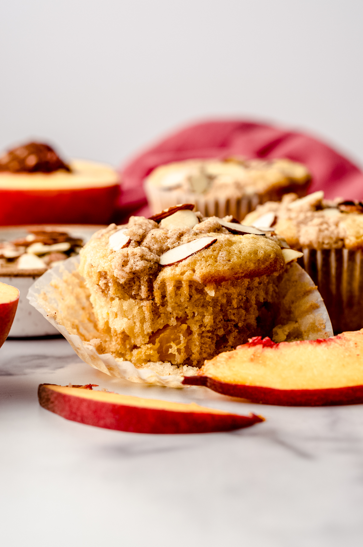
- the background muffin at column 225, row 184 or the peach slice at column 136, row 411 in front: peach slice
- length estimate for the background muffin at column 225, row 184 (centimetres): 8.4
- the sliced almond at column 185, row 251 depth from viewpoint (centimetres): 28.9
